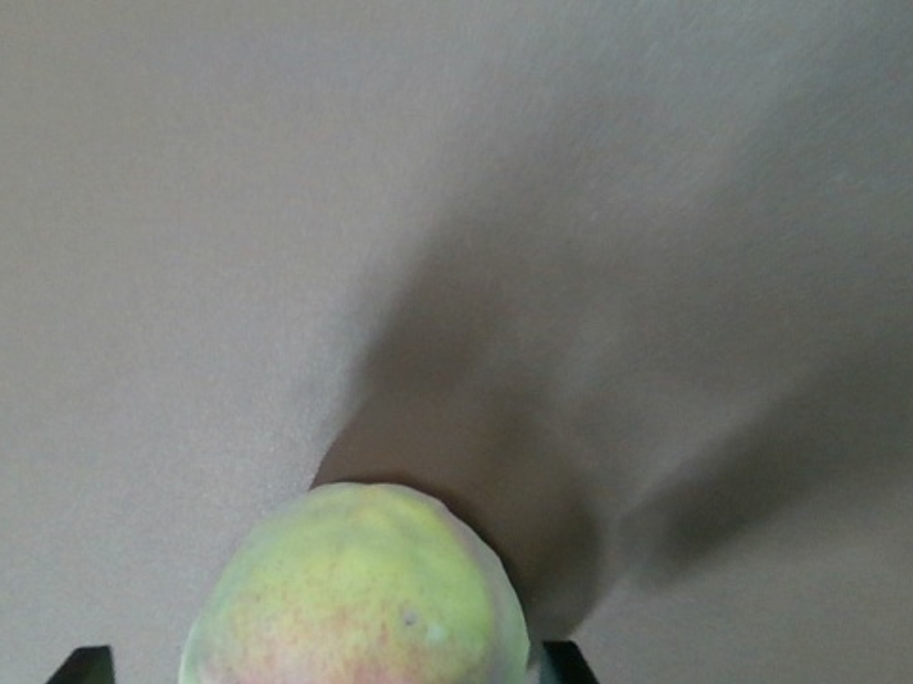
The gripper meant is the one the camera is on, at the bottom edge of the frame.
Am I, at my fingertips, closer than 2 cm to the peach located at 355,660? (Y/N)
N
